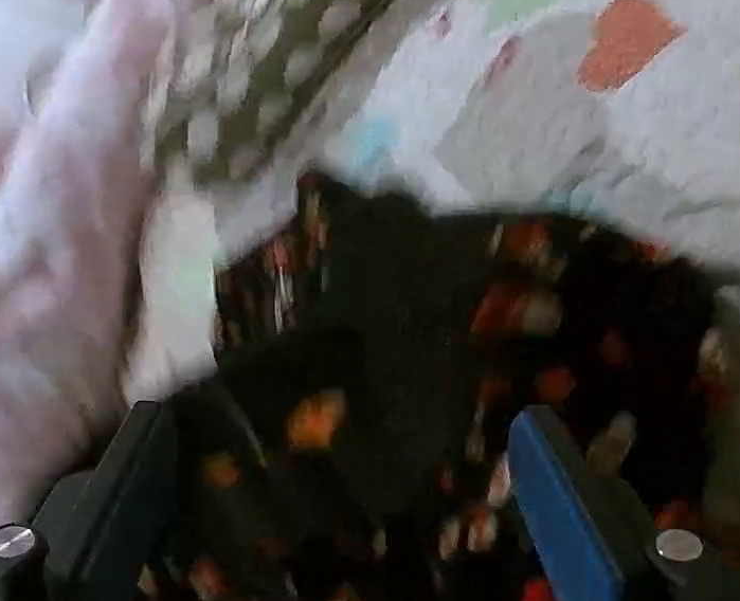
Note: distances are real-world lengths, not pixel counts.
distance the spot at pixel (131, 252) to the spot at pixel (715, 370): 28.8 in.
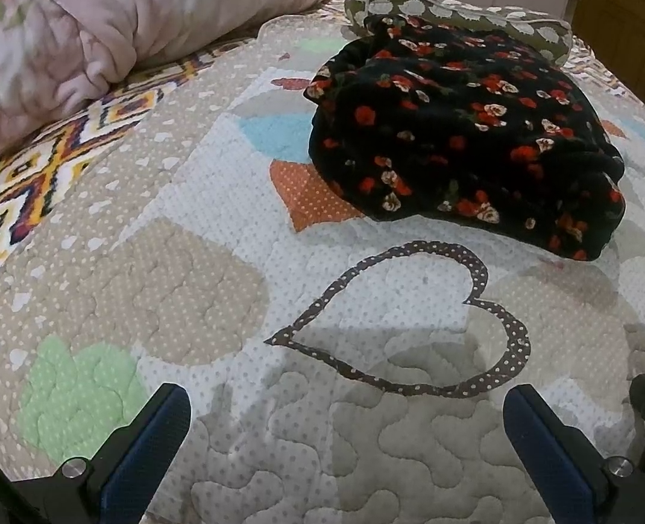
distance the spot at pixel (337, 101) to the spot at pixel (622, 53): 130.1 in.
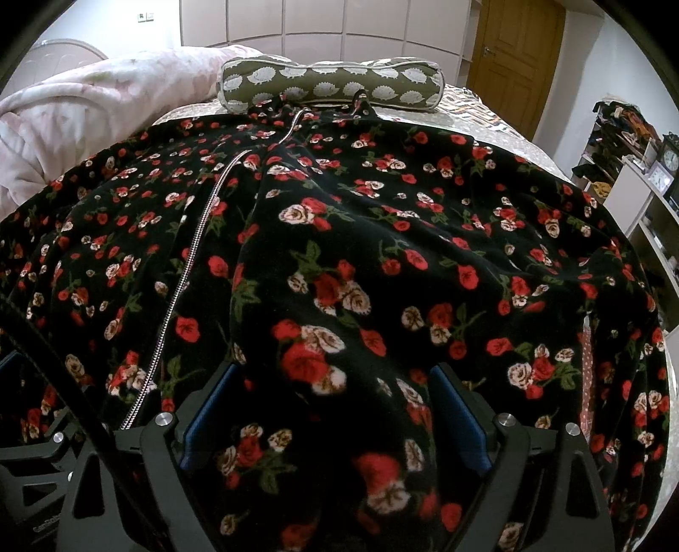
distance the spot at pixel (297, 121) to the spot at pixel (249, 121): 2.7 in.
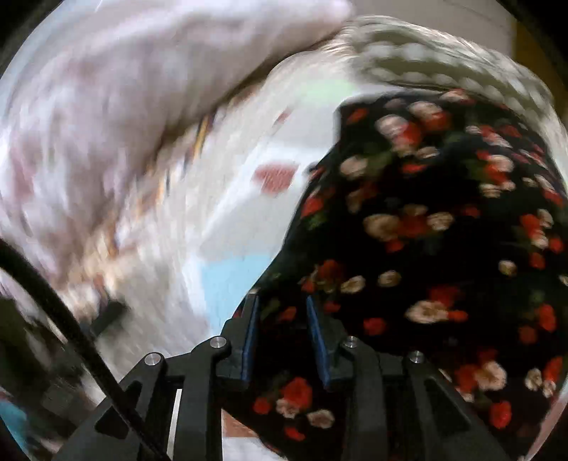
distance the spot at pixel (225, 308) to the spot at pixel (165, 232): 4.7 in.
